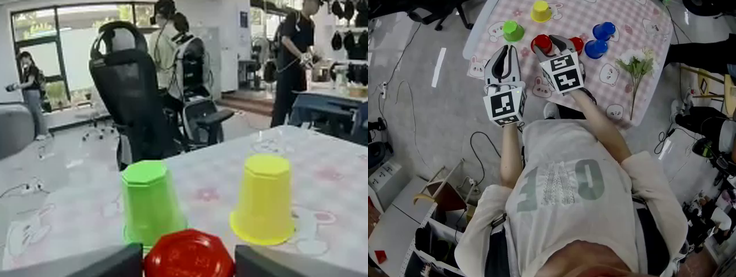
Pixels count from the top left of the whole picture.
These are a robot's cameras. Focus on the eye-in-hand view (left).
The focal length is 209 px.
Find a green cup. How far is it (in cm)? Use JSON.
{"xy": [149, 201], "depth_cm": 19.0}
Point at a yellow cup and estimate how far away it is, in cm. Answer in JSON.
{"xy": [266, 198], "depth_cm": 18.5}
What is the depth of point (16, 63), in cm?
322.4
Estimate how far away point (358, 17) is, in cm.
197.5
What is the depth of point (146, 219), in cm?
19.4
